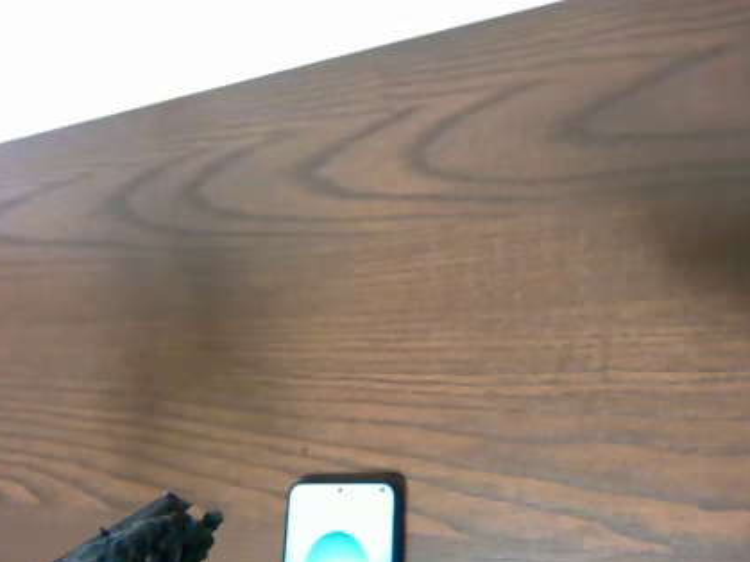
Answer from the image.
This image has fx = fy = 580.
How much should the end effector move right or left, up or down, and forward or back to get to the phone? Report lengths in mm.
It's 69 millimeters to the left, 182 millimeters down and 173 millimeters forward.
